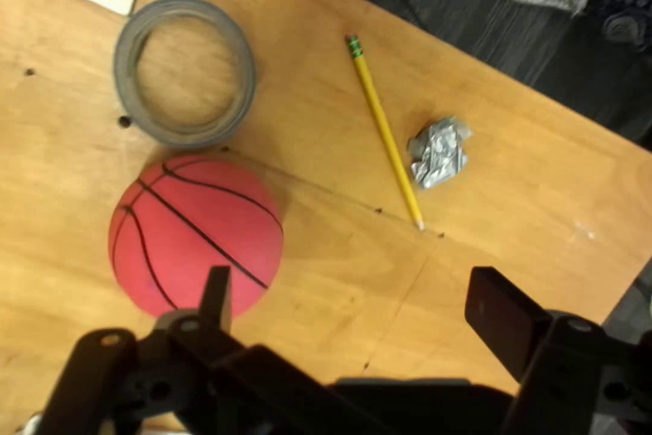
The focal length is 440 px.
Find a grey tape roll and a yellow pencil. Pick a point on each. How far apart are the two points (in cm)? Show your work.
Grey tape roll: pixel (125, 78), depth ≈ 28.0 cm
Yellow pencil: pixel (386, 130), depth ≈ 35.8 cm
Gap in the image plane ≈ 18.6 cm
Depth gap = 35.8 - 28.0 = 7.8 cm
Distance = sqrt(gap in the image plane^2 + depth gap^2) = sqrt(18.6^2 + 7.8^2) = 20.2 cm
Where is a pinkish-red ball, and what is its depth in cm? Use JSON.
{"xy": [199, 235], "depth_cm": 28.0}
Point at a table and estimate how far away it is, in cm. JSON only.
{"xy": [19, 241], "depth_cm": 35.4}
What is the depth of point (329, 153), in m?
0.365
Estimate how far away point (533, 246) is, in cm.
42.7
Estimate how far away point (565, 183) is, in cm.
40.8
